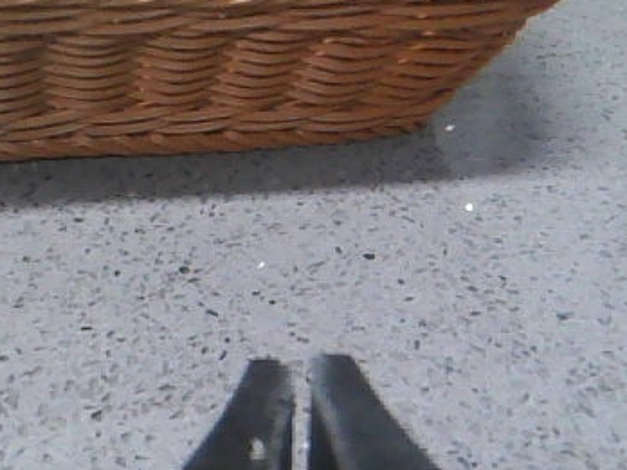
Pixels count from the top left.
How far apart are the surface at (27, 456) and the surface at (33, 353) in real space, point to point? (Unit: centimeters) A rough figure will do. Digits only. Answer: 3
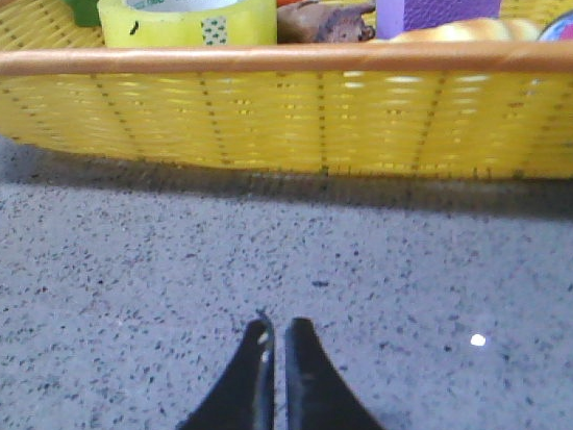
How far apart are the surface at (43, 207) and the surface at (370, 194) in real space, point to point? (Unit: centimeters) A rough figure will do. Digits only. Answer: 15
